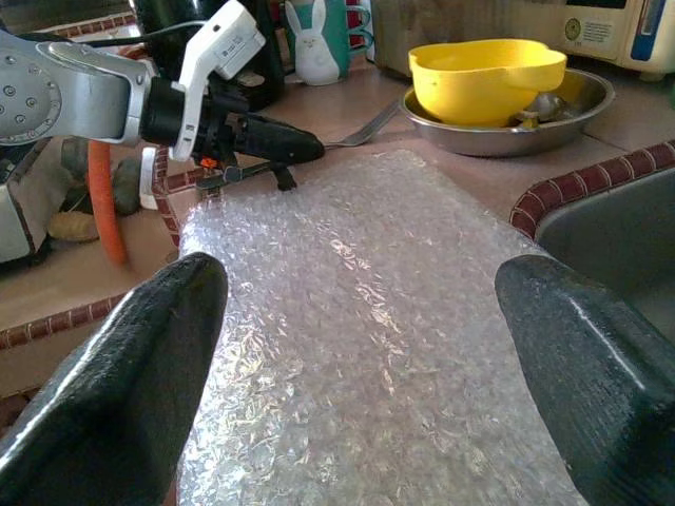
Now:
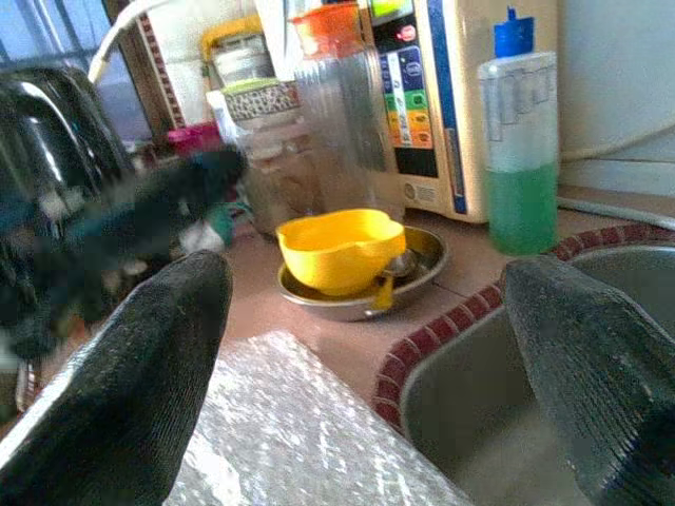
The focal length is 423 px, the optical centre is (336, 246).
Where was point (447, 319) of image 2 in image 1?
[601, 170]
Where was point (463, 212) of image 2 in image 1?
[643, 57]
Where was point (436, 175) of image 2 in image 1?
[620, 5]
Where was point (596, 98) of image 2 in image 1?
out of view
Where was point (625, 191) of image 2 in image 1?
out of view
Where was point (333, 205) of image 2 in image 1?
[476, 36]
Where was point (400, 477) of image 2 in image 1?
hidden
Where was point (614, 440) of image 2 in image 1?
on the gripper
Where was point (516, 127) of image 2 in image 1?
out of view
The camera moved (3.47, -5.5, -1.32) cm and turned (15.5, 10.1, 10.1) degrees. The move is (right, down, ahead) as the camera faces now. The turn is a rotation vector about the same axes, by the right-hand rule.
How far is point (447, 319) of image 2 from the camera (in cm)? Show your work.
Same point in image 1: (601, 170)
Lens distortion: small
With the camera's turn undone = (601, 170) rotated by (-15.5, -10.1, -10.1) degrees = (496, 252)
Disparity in y = 252 − 319 = -67 px
Pixels from centre = 252 − 246 = 6 px
Depth = (focal length × move down − pixels from centre × move ahead) / disparity = (423 × (-5.5) − 6 × (-1.32)) / (-67) = (-2326.5 − (-7.92)) / (-67) = -2318.58 / (-67) = 34.6 cm
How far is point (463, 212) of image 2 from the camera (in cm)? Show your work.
Same point in image 1: (643, 57)
Lens distortion: small
With the camera's turn undone = (643, 57) rotated by (-15.5, -10.1, -10.1) degrees = (500, 157)
Disparity in y = 157 − 212 = -55 px
Pixels from centre = 157 − 246 = -89 px
Depth = (focal length × move down − pixels from centre × move ahead) / disparity = (423 × (-5.5) − (-89) × (-1.32)) / (-55) = (-2326.5 − 117.48) / (-55) = -2443.98 / (-55) = 44.4 cm
